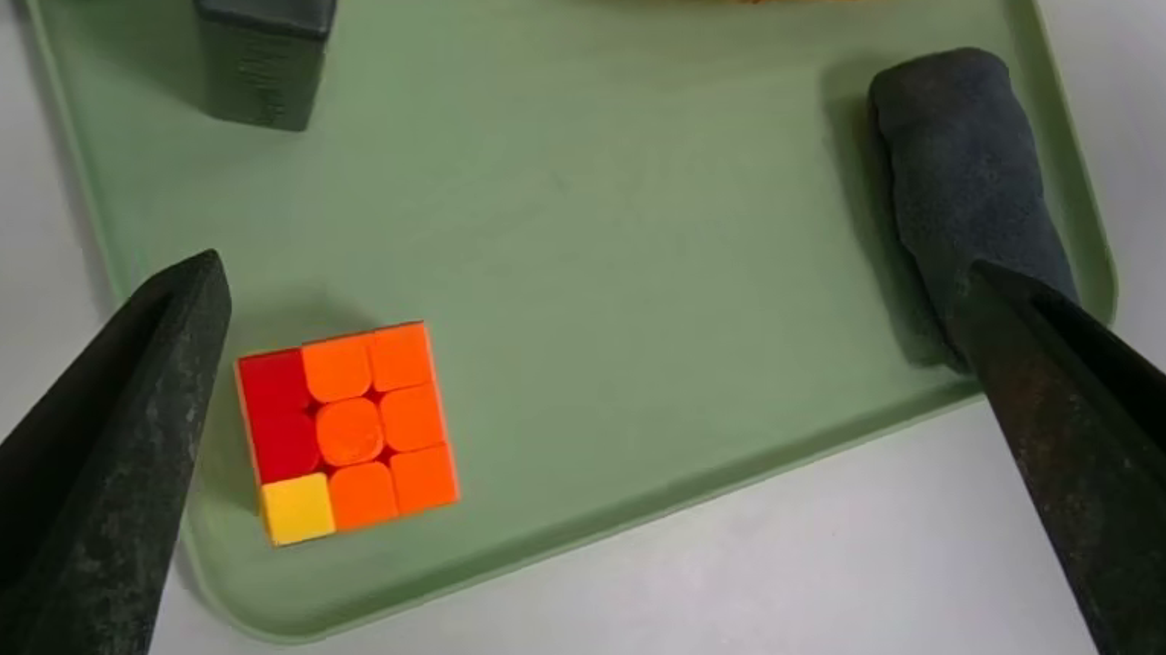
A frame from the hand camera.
<question>To push the dark grey cloth at pixel (x=951, y=121) off the nearer of the photo's left and right edges, which side of it do I poke, left or right?</question>
<answer>left</answer>
<question>Would cropping away the left half of the photo leave the dark grey cloth at pixel (x=951, y=121) in it?</question>
<answer>yes</answer>
